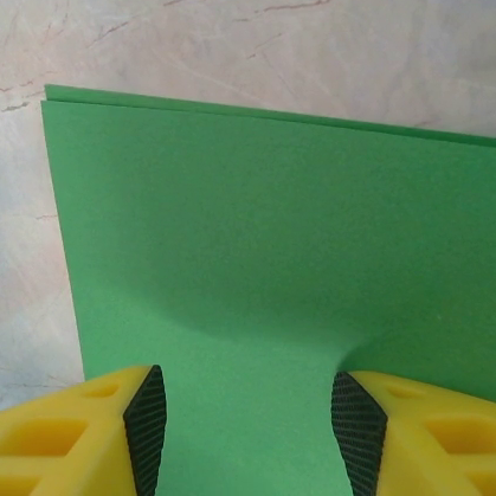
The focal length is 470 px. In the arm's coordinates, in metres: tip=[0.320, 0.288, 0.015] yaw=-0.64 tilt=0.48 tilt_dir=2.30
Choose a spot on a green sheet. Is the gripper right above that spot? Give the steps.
Green sheet: pixel (257, 252)
Spot straight below the gripper: (268, 369)
Gap right in the picture ~ -0.002 m
Gap up in the picture ~ 0.027 m
Picture right, in the arm's axes = (cos(yaw), sin(yaw)) = (cos(-0.64), sin(-0.64)) = (0.802, -0.597)
Picture up, in the arm's axes = (-sin(yaw), cos(yaw)) = (0.597, 0.802)
Move = gap right * picture right + gap up * picture up = -0.002 * (0.802, -0.597) + 0.027 * (0.597, 0.802) = (0.015, 0.023) m
Goal = tip + move = (0.320, 0.288) + (0.015, 0.023) = (0.335, 0.311) m
Length of the move = sqrt(0.015**2 + 0.023**2) = 0.027 m
Lined up (within 0.02 m)? 0.027 >= 0.02, so no
